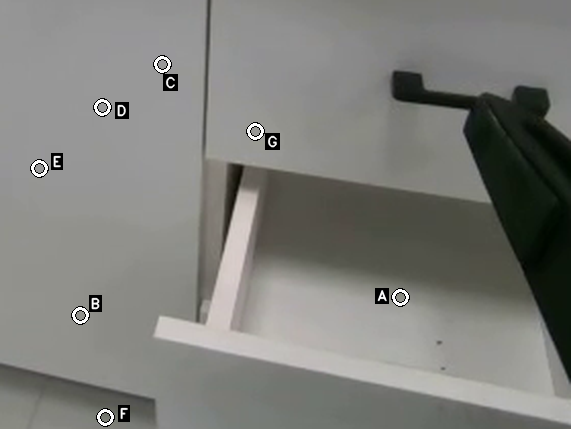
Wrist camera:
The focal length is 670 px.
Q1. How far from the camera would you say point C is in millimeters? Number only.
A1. 488

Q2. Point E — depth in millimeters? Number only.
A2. 577

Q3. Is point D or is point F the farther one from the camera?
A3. point F

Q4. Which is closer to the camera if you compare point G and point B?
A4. point G

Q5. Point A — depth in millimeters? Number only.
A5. 693

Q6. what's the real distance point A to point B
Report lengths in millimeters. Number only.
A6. 339

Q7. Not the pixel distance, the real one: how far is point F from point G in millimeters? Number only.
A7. 566

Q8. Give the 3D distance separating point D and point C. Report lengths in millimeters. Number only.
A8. 69

